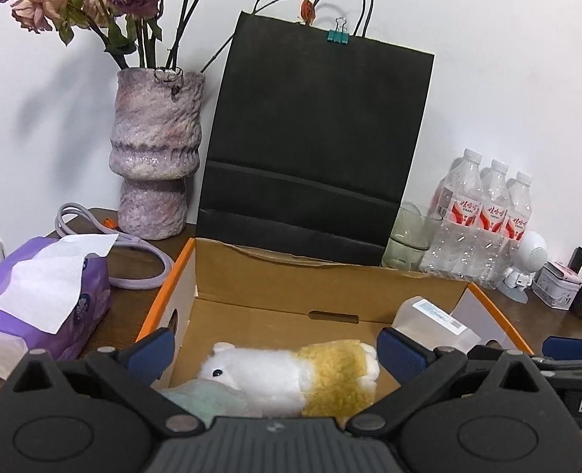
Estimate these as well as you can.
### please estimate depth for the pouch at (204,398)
12.9 cm

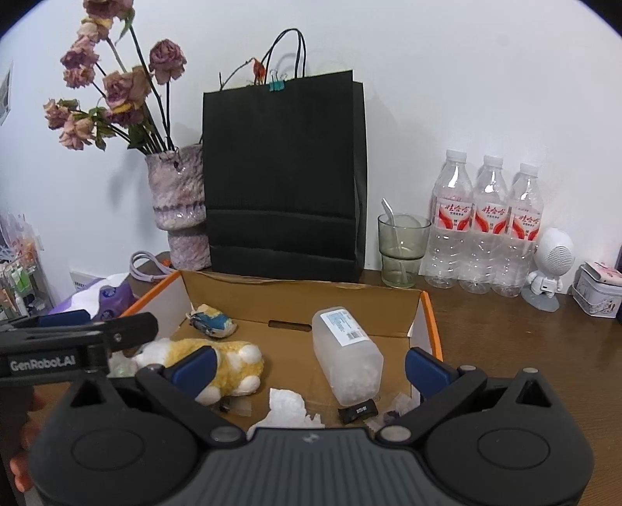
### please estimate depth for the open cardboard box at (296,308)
35.9 cm

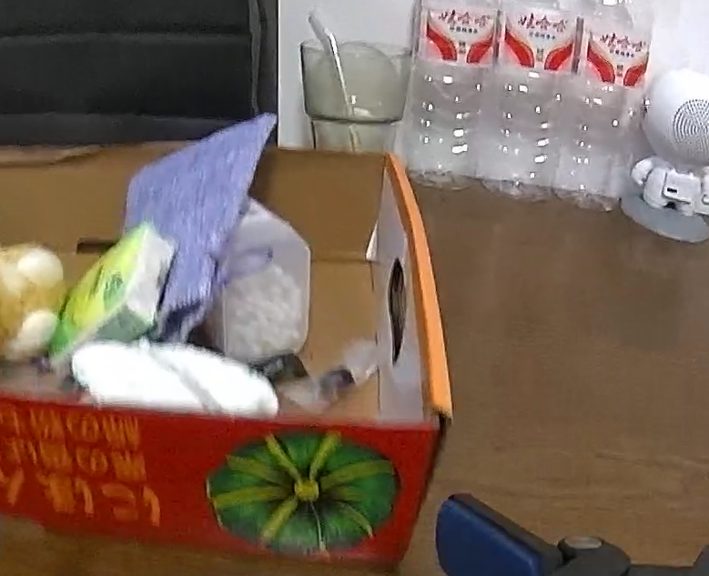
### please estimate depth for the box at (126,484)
19.7 cm

